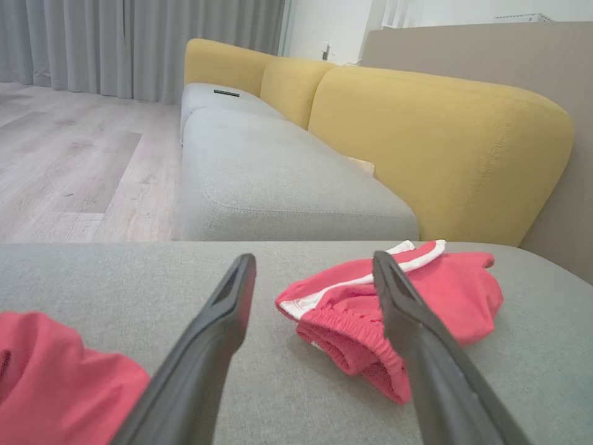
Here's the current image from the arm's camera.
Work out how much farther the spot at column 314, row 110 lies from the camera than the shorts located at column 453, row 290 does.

Approximately 124.8 centimeters

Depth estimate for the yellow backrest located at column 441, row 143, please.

Approximately 77.2 centimeters

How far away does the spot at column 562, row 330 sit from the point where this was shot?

Approximately 34.3 centimeters

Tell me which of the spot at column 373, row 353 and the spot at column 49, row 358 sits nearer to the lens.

The spot at column 49, row 358

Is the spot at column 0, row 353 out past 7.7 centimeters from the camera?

Yes

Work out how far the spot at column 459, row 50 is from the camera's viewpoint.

Approximately 111.4 centimeters

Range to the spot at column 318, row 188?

Approximately 71.0 centimeters

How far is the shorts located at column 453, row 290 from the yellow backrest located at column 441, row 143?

Approximately 56.4 centimeters

